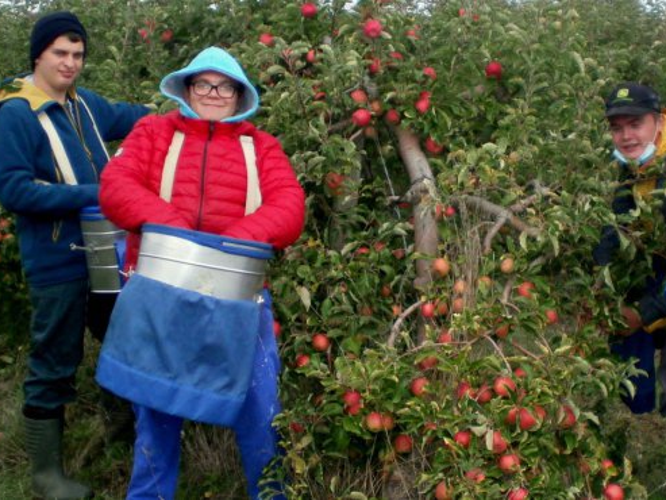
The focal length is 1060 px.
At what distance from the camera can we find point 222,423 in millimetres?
3074

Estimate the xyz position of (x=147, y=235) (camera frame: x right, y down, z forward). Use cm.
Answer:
(-53, -4, 304)

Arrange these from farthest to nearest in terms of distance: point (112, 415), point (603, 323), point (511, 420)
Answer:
1. point (112, 415)
2. point (603, 323)
3. point (511, 420)

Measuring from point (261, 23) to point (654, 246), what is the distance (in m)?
1.87

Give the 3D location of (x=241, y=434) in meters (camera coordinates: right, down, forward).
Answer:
(-0.29, 0.58, 3.30)

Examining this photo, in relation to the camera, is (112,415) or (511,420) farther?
(112,415)

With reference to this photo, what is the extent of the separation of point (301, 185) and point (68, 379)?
1122 mm

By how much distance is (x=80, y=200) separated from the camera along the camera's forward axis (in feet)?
11.8

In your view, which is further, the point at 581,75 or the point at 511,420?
the point at 581,75

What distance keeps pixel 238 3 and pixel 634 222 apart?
1970mm

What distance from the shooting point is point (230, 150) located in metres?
3.28

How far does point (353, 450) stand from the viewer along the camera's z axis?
3270 millimetres

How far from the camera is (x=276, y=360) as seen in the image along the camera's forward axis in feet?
10.6

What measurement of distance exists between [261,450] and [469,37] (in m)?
1.59

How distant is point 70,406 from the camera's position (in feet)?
15.1

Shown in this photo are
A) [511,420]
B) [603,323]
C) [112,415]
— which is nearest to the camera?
[511,420]

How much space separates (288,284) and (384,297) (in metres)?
0.35

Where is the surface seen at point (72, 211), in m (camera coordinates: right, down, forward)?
(-0.90, -0.13, 3.64)

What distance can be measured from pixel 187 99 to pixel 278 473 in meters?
1.23

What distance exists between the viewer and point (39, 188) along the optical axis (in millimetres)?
3537

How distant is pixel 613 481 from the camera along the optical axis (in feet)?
11.0

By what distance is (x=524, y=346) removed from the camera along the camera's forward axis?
356 cm

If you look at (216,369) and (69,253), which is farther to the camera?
(69,253)
